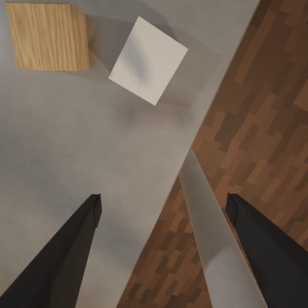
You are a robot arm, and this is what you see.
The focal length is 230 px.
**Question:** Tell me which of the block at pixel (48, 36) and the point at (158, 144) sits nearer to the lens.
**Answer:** the block at pixel (48, 36)

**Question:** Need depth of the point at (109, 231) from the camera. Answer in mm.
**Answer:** 284 millimeters

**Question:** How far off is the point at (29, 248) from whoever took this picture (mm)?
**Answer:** 291 millimeters

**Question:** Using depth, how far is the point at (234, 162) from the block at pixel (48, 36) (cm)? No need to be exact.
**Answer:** 120 centimeters

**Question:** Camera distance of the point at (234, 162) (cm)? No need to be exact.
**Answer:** 124 centimeters

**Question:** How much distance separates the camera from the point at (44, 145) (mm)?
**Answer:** 240 millimeters

